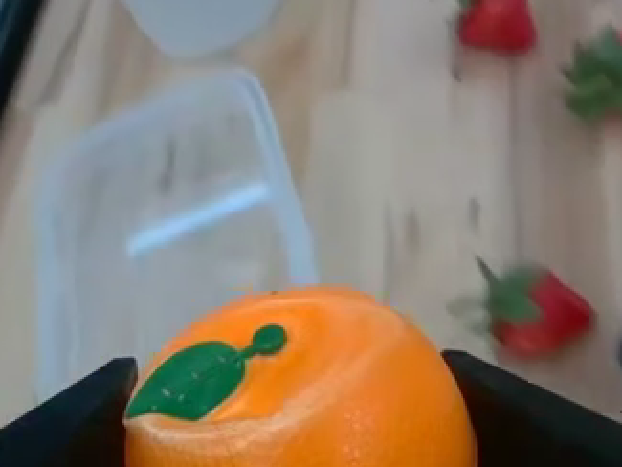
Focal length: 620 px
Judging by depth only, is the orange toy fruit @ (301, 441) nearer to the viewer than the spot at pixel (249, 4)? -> yep
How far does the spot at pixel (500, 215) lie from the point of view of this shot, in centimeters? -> 27.6 cm
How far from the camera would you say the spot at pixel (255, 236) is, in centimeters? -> 30.6 cm
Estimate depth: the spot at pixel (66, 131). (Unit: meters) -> 0.384 m
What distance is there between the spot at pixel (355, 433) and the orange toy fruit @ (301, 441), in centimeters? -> 0.7 cm
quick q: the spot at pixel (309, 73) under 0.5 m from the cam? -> yep
